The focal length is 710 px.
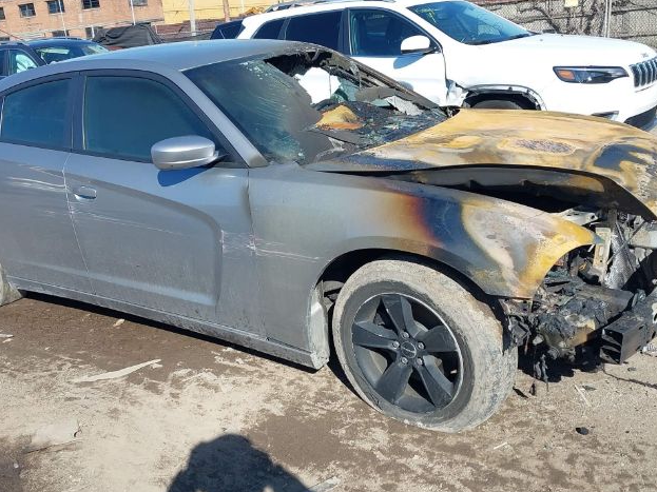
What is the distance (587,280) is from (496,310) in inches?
21.8

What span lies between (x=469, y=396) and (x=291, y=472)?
0.84 meters

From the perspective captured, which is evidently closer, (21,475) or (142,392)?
(21,475)

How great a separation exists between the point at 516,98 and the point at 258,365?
463cm

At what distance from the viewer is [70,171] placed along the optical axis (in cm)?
402

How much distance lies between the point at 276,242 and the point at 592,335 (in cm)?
143

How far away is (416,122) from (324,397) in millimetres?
1687

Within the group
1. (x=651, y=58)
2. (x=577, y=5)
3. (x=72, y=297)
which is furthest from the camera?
(x=577, y=5)

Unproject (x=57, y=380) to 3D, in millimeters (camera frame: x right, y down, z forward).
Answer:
(-1587, 791, 4092)

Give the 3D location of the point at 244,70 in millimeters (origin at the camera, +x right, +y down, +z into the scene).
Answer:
(-472, -983, 3953)

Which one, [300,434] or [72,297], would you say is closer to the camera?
[300,434]

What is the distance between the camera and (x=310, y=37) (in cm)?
844

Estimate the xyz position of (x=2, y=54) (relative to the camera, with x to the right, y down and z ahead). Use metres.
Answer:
(-6.15, -3.63, 13.12)

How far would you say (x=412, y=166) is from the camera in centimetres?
320

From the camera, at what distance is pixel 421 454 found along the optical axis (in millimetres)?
3193

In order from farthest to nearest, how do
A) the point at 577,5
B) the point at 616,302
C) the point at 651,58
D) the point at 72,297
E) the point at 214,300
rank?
the point at 577,5 > the point at 651,58 > the point at 72,297 > the point at 214,300 > the point at 616,302

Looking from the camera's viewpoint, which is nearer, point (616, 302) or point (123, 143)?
point (616, 302)

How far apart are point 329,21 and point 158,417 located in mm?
6000

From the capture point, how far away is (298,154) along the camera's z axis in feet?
11.6

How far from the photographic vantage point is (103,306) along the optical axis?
4.31 m

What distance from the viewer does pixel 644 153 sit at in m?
3.55

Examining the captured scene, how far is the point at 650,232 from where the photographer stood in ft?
12.2

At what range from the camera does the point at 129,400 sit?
12.5 ft
